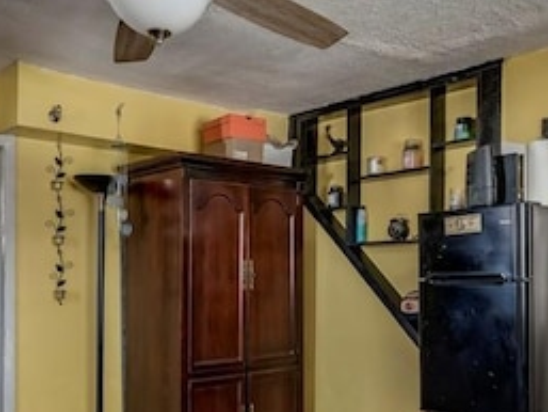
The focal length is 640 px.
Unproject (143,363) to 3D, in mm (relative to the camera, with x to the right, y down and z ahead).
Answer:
(-791, 968, 3803)

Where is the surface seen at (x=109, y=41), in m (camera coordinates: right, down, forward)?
(-0.79, -0.77, 3.20)

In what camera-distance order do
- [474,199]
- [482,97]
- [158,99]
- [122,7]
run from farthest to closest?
[158,99], [482,97], [474,199], [122,7]

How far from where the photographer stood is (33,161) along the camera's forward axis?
12.5 feet

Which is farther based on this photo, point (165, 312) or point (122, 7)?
point (165, 312)

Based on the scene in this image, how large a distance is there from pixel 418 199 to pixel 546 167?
103 cm

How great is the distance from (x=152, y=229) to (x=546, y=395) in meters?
2.34

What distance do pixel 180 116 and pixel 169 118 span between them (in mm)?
86

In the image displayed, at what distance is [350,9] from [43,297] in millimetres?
2361

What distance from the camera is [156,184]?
12.6 ft

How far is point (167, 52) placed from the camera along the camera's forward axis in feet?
10.9

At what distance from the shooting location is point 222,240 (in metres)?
3.75

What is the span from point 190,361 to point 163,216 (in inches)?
33.7

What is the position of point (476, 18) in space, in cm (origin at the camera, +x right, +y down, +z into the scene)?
(87, -79, 286)

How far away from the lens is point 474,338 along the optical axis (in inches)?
102

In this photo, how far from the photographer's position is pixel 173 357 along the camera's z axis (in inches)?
140

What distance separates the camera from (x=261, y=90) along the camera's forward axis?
13.3ft

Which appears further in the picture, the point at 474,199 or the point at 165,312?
the point at 165,312

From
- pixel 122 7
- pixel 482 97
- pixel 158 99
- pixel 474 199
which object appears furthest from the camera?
pixel 158 99

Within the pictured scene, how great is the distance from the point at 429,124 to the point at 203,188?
4.43 ft

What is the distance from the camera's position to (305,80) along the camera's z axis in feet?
12.4

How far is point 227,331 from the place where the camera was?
372 cm

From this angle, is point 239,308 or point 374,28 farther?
point 239,308
